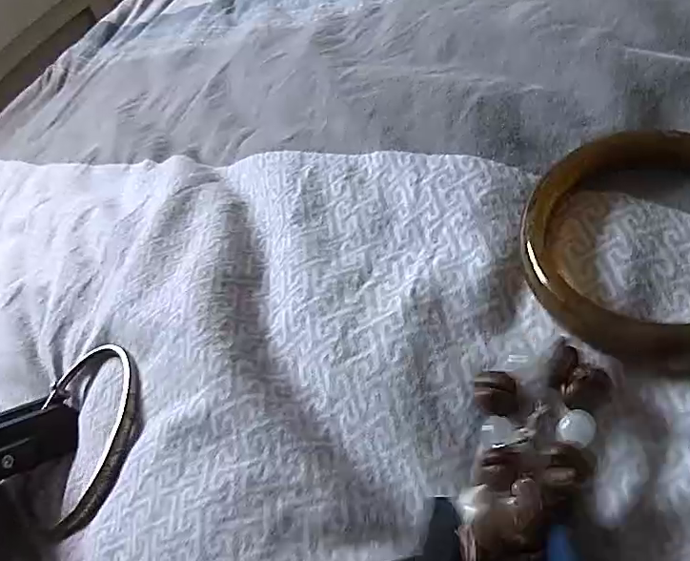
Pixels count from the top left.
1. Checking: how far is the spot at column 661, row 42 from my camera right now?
18.4cm.
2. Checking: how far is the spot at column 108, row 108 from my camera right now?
46.0cm.
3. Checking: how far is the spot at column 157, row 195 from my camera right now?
26.6cm.
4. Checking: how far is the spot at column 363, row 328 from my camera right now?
15.2cm.
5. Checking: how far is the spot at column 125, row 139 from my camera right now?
37.1cm.
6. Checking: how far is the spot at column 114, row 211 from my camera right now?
28.4cm.
